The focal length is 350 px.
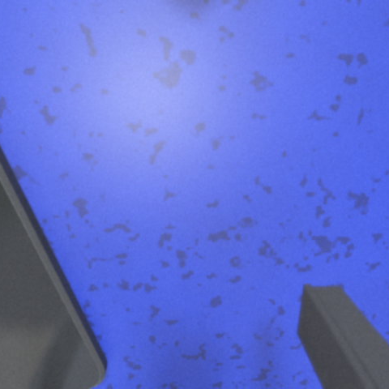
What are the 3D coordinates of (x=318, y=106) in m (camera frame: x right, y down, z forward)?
(0.042, -0.030, 0.120)

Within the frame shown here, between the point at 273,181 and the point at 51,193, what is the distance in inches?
3.23

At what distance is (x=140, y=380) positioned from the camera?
6.27 inches

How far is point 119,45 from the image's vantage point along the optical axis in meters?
0.111

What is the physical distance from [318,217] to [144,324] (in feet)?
0.278

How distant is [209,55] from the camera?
0.370 feet

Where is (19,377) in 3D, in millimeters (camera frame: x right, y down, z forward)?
(-75, 78, 146)

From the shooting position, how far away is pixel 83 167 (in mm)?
124

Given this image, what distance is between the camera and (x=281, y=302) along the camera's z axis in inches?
5.80

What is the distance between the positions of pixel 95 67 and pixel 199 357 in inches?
5.03

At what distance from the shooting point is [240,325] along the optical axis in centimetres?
15.1

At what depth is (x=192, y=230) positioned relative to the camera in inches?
5.28

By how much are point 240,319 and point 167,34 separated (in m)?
0.116

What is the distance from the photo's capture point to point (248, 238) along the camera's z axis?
0.136 metres

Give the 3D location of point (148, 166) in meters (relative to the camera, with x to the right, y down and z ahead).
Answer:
(-0.017, -0.010, 0.125)

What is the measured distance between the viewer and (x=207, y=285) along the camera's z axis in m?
0.143
